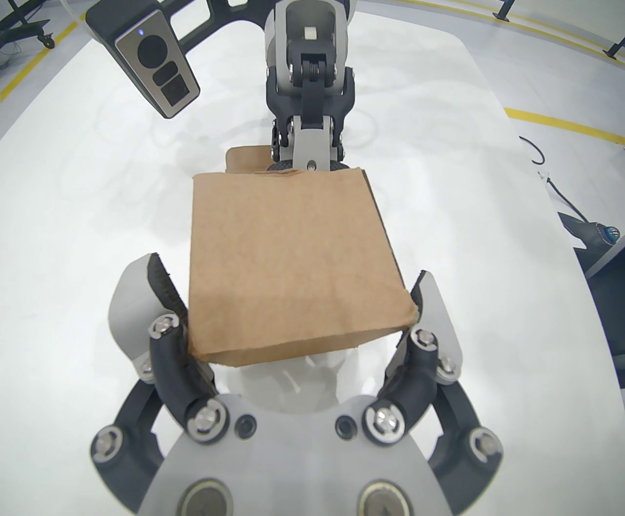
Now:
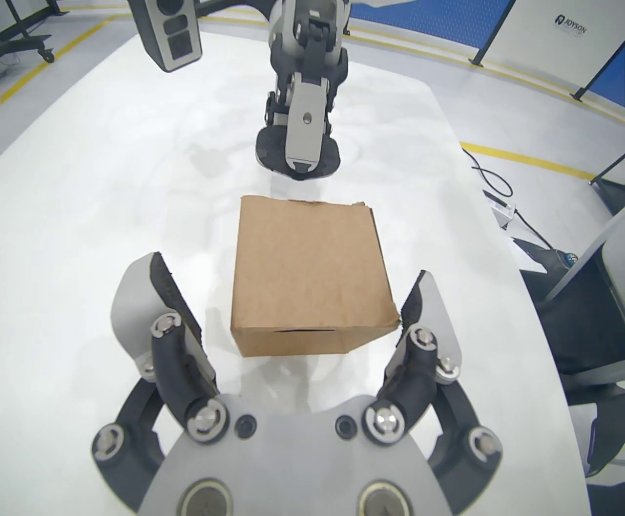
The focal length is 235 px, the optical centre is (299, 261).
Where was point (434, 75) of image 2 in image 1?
[456, 31]
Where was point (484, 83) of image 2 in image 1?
[510, 39]
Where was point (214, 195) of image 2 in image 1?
hidden
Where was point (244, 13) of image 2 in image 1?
out of view
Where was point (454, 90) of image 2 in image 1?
[479, 47]
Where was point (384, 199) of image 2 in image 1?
[413, 173]
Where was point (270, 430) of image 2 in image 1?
on the gripper
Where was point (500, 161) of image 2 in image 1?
[530, 124]
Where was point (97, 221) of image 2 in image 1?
[92, 216]
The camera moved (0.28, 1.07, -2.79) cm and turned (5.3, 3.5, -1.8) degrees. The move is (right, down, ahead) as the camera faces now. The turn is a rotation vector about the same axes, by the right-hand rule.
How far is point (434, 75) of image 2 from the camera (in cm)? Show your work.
Same point in image 1: (456, 31)
Lens distortion: too large to triangulate
Depth by eye ≈ 205.6 cm
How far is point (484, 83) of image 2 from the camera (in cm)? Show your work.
Same point in image 1: (510, 39)
Lens distortion: too large to triangulate
Depth by eye ≈ 209.5 cm
